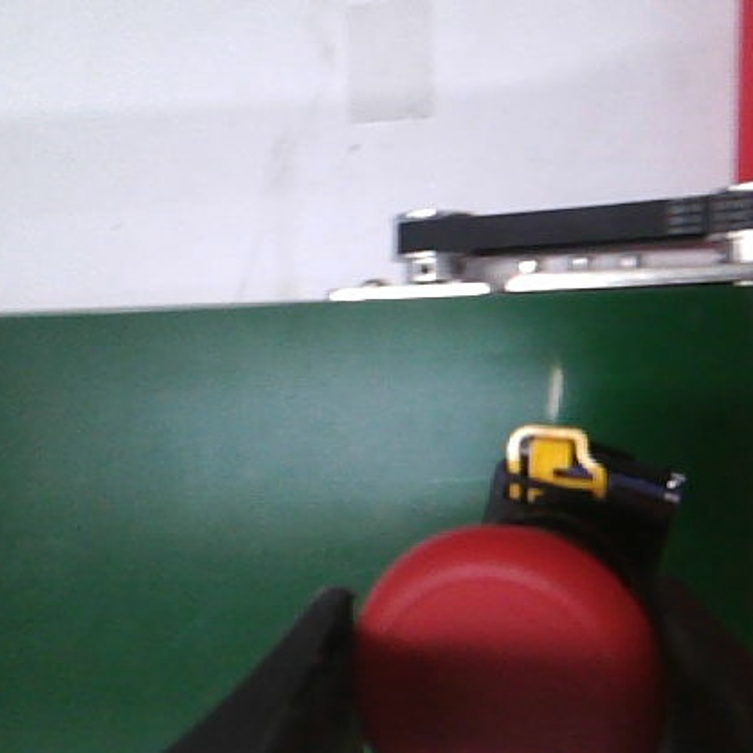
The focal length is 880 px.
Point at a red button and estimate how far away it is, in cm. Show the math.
Pixel: (508, 680)
Endpoints: (357, 682), (662, 682)
Size in the image = 662 - 357 = 305 px
Real size ≈ 3.4 cm
Depth = focal length · real size / size in the image = 880 · 3.4 / 305 = 9.8 cm
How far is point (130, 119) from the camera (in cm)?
32.6
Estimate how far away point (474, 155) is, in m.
0.312
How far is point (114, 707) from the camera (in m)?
0.264
